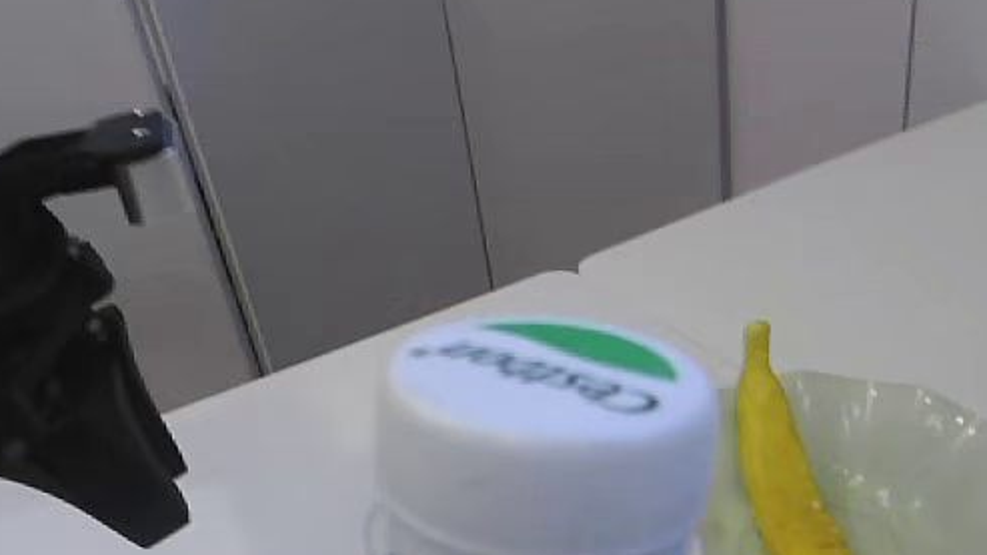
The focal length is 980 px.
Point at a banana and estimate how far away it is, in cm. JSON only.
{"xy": [795, 497], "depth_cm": 56.7}
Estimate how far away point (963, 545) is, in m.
0.54
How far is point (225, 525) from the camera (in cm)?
67.5
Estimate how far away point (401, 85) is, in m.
1.52
